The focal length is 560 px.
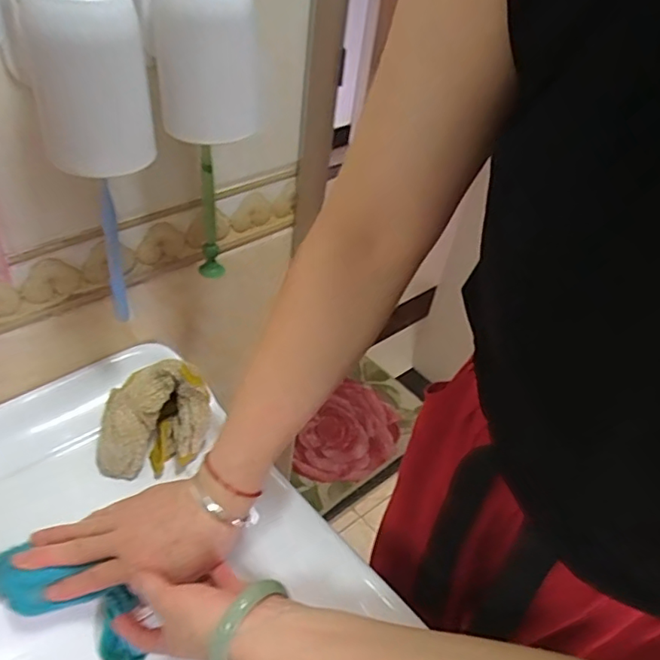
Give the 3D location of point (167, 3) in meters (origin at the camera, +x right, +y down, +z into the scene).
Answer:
(-0.107, -0.208, 0.392)

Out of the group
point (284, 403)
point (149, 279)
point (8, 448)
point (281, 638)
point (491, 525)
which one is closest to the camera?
point (281, 638)

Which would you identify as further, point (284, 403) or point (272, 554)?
point (272, 554)

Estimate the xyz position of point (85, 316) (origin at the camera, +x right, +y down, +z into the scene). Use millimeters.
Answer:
(-234, -10, 528)

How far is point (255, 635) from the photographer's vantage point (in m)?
0.31

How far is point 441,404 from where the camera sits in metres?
0.54

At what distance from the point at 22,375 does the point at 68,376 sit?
4.4 cm

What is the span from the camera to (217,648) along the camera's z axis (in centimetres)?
30.9

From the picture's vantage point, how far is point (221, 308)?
649 mm

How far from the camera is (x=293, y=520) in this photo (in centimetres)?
48.3

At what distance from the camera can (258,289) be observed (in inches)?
26.40

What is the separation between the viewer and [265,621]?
315 millimetres

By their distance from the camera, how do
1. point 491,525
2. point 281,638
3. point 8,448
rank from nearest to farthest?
point 281,638, point 491,525, point 8,448

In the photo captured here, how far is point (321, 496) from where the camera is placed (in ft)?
4.48

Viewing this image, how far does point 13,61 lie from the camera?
373 mm

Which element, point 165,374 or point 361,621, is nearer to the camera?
point 361,621

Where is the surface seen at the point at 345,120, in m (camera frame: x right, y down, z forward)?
(0.014, -0.210, 0.616)

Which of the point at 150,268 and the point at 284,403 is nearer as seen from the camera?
the point at 284,403

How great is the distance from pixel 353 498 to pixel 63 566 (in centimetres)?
103.6

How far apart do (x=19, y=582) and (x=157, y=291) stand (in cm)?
29.9

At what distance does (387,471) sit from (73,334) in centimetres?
106.7

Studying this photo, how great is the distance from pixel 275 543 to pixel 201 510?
0.307 ft

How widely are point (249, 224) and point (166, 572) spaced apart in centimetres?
36.9
